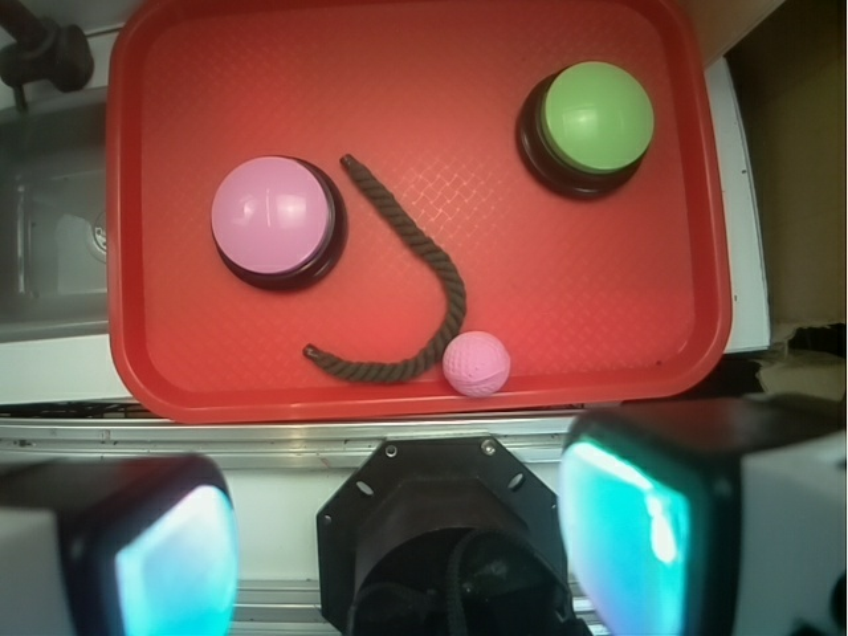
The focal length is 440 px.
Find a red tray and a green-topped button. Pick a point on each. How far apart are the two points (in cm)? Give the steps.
Red tray: pixel (398, 107), depth ≈ 29.5 cm
Green-topped button: pixel (598, 118), depth ≈ 25.8 cm
Difference across the image ≈ 12.4 cm
Depth difference = 29.5 - 25.8 = 3.7 cm
Distance = sqrt(difference across the image^2 + depth difference^2) = sqrt(12.4^2 + 3.7^2) = 12.9 cm
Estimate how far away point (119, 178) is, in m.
0.28
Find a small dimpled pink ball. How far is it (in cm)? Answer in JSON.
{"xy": [478, 363], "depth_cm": 26.2}
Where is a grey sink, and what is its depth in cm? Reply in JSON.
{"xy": [40, 224], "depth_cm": 29.6}
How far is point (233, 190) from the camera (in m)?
0.26
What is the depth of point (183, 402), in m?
0.28
